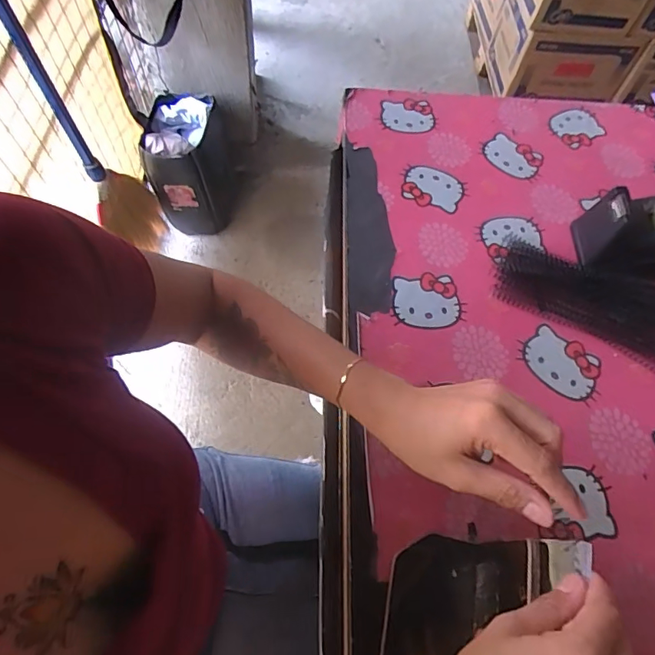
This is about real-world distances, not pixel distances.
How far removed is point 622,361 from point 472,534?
27.2 cm

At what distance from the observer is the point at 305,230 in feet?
5.831

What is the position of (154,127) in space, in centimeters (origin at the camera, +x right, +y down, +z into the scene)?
(-53.8, -62.4, 147.0)

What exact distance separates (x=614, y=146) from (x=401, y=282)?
0.446 m

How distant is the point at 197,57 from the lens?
1.491 m

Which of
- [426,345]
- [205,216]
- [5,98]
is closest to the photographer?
[426,345]

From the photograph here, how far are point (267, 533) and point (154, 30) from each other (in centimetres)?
141.7

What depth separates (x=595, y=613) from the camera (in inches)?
10.83

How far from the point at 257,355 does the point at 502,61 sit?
2165mm

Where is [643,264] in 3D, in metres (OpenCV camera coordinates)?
(0.378, -0.076, 0.580)

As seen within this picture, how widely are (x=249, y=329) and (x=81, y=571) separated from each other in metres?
0.231

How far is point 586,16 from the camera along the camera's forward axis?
1.708 metres

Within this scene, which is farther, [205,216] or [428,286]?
[205,216]

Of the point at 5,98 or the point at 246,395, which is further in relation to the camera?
the point at 246,395

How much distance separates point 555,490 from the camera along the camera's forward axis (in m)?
0.309

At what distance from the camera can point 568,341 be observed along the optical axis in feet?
1.857

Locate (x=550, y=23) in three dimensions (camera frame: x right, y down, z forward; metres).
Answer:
(0.802, -1.094, 1.708)

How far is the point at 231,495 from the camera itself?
63.6 cm

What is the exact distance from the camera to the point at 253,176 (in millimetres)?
1838

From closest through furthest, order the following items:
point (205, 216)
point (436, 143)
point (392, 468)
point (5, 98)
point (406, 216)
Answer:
point (392, 468), point (406, 216), point (436, 143), point (5, 98), point (205, 216)

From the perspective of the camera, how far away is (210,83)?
5.137 ft

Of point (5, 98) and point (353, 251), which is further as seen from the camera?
point (5, 98)

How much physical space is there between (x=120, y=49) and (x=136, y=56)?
0.132 metres
